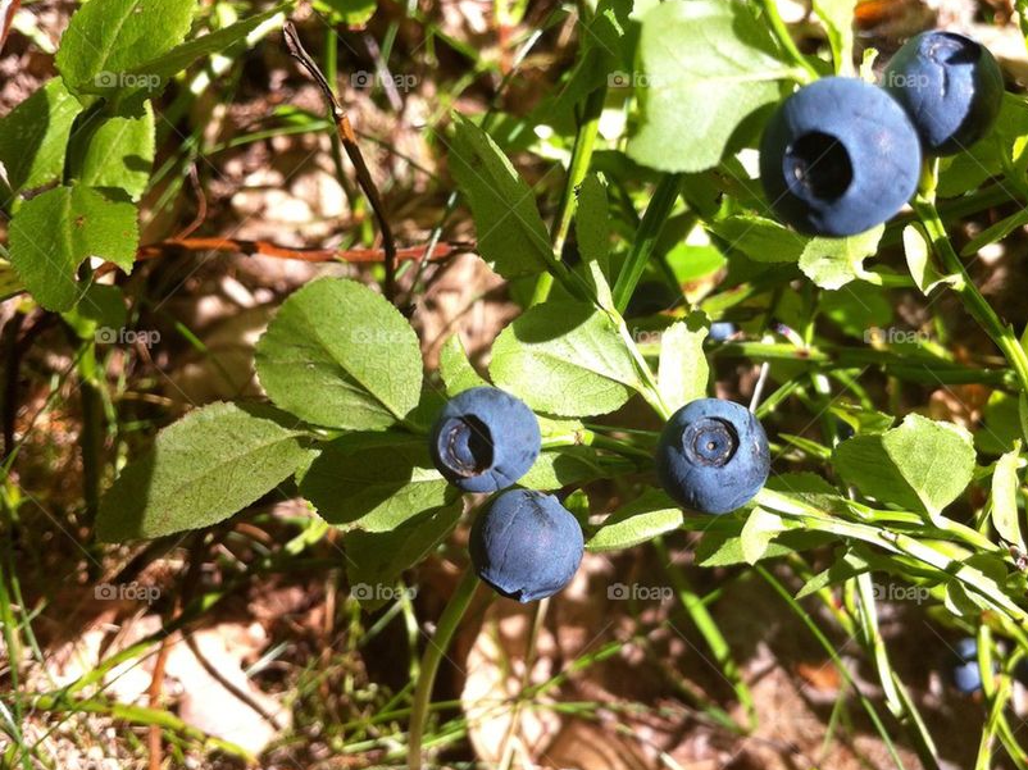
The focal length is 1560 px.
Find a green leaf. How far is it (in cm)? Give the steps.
Position in the image: (199, 473)
Opposite edges: (99, 522), (296, 432)
Apparent span = sqrt((296 - 99)^2 + (522 - 432)^2) = 217 px
Actual span ≈ 1.4 cm
Depth = focal length * actual span / apparent span = 1560 * 1.4 / 217 = 10.1 cm
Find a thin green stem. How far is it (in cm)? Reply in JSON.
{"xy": [427, 687], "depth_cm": 13.5}
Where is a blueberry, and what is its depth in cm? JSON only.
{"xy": [838, 158], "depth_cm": 8.0}
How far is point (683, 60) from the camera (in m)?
0.081
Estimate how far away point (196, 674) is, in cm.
16.4
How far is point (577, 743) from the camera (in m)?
0.168
